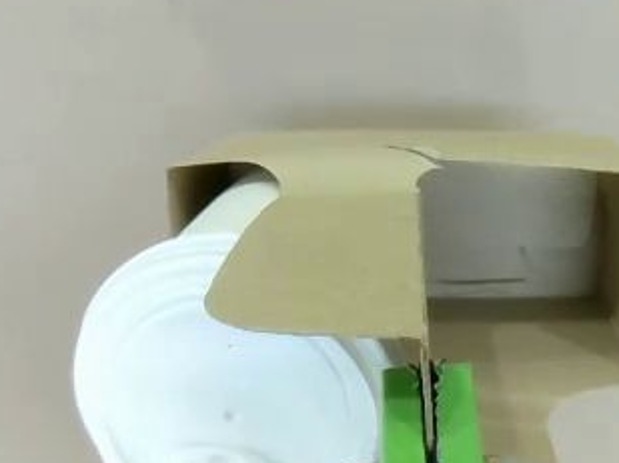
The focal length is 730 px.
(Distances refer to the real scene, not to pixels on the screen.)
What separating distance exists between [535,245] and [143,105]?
0.891ft

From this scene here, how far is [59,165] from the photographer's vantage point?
1.580ft

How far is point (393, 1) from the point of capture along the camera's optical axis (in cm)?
43.8

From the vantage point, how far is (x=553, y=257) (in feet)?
1.47

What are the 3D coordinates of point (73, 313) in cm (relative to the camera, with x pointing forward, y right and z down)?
(50.1, -17.0, 5.8)

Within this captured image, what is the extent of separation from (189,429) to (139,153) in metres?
0.32

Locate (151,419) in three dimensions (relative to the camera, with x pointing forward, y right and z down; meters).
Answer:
(0.189, -0.043, 0.050)

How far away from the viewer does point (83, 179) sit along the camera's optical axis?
482 mm

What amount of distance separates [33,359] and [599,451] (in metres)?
0.42

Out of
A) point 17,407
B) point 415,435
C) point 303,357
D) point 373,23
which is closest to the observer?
point 415,435

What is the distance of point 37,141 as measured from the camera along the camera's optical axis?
1.576 feet

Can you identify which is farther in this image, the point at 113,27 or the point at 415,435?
the point at 113,27

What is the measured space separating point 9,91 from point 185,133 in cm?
13.5

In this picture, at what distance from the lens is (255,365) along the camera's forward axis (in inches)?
7.08

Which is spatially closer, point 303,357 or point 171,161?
point 303,357

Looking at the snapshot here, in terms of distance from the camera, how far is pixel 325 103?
0.46 meters

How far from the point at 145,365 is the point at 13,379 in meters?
0.38

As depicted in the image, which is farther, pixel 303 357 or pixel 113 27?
pixel 113 27

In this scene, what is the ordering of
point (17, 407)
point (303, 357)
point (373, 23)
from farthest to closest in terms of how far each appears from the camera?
1. point (17, 407)
2. point (373, 23)
3. point (303, 357)

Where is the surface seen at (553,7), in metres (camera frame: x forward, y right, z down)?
(0.427, 0.152, -0.143)

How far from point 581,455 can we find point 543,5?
0.32 m

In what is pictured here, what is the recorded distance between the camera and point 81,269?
0.49m

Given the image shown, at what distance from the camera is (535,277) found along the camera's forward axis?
17.83 inches
